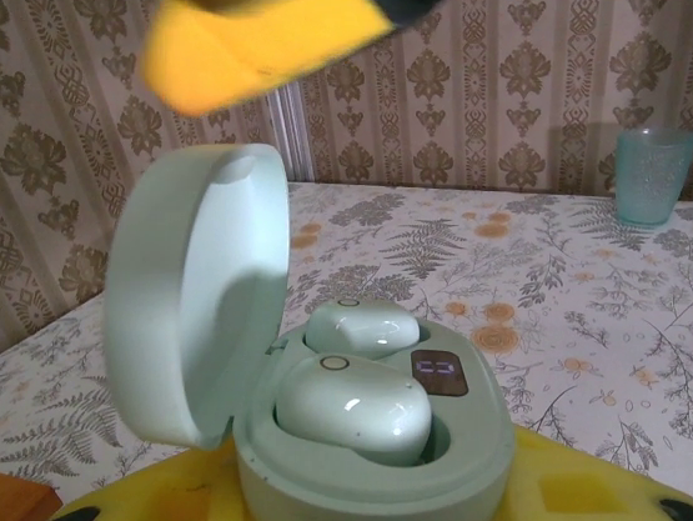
Operator: is the open case located at [377, 466] closer than 8 centimetres to the camera
Robot: yes
Operator: Based on this photo, what's the distance between the surface at [443, 256] and the open case located at [377, 466], in centimeters?
Robot: 50.5 centimetres
Operator: What's the range from the camera to the translucent teal tumbler located at [654, 174], in centimeters?
Robot: 51.0 centimetres
Operator: Range to the surface at [470, 262], in centimeters?
Robot: 52.7 centimetres
Operator: Depth of the surface at [73, 41] from the viewer, in centimeters?
Robot: 54.5 centimetres
Operator: Next, the distance between the translucent teal tumbler located at [654, 174] and the surface at [73, 41]. In centimeters, please.
Robot: 64.9 centimetres
Operator: I need the actual distance from the surface at [460, 104] to the surface at [490, 355], not the on-screen one. In centimeters, please.
Robot: 46.4 centimetres
